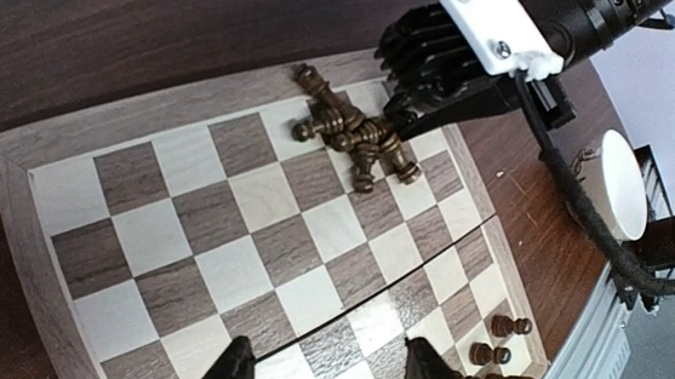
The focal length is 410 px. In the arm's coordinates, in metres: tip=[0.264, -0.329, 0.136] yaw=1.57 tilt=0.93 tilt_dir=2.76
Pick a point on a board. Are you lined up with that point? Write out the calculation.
Board: at (179, 229)
Going straight down, the gripper lands at: (222, 330)
Error right in the image ~ -0.029 m
Error up in the image ~ 0.047 m
Image right, in the arm's axes = (cos(yaw), sin(yaw)) = (cos(1.57), sin(1.57)) = (0.001, 1.000)
Image up, in the arm's axes = (-sin(yaw), cos(yaw)) = (-1.000, 0.001)
Move = error right * image right + error up * image up = -0.029 * (0.001, 1.000) + 0.047 * (-1.000, 0.001) = (-0.047, -0.029) m
Target = tip + move = (0.264, -0.329) + (-0.047, -0.029) = (0.217, -0.358) m
Length of the move = sqrt((-0.047)**2 + (-0.029)**2) = 0.055 m
Lined up (within 0.02 m)? 0.055 >= 0.02, so no
